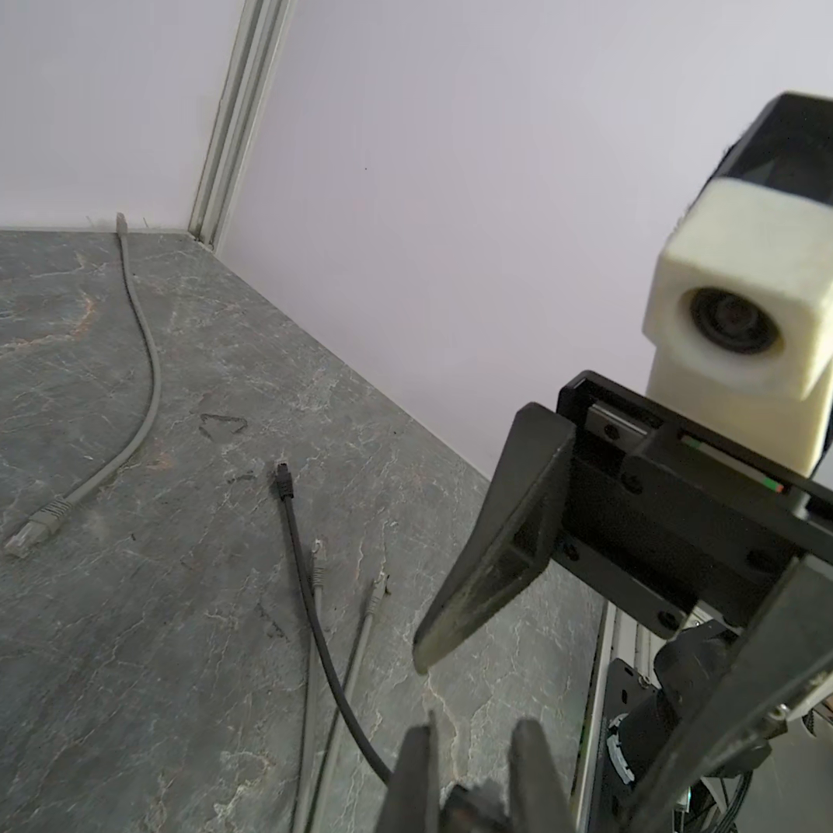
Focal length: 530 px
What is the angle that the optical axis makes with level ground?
27°
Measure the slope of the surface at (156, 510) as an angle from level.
0°
